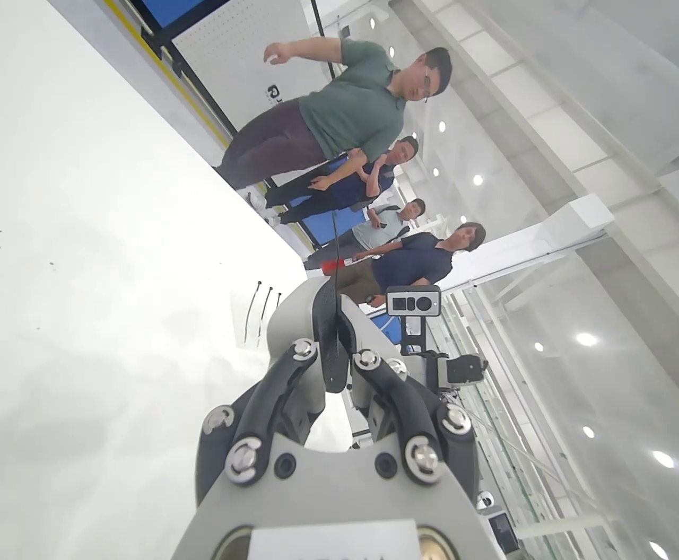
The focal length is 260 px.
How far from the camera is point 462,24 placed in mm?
2915

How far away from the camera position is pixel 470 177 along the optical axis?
3.648 meters

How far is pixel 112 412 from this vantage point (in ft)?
0.586

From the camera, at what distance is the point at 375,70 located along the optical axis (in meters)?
1.209

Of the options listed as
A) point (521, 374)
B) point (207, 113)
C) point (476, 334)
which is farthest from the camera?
point (476, 334)

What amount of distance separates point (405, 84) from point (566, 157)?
7.152ft

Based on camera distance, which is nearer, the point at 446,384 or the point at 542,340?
the point at 446,384

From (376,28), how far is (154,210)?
5.444 meters

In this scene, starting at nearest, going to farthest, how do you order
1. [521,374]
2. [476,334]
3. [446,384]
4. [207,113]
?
[446,384]
[207,113]
[521,374]
[476,334]

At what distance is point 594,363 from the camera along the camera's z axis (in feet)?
8.746

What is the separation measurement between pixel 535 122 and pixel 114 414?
12.138ft

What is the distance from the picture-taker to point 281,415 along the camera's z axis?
7.5cm

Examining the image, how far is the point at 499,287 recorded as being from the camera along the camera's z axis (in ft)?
12.548

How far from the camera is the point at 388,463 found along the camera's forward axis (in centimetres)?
6.1

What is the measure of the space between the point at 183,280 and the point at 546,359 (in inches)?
177.94

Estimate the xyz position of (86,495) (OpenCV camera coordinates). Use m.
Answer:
(-0.158, 0.132, 0.144)

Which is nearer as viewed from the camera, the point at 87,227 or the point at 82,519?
the point at 82,519

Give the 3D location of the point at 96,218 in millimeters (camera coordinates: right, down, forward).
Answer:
(-216, -65, 218)

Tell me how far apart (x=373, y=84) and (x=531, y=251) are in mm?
2204

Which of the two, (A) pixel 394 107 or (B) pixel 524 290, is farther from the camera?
(B) pixel 524 290

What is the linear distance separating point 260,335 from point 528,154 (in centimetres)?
369.3

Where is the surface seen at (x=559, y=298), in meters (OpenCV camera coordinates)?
(2.810, 0.111, 2.958)

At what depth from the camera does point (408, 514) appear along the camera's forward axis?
1.95 inches
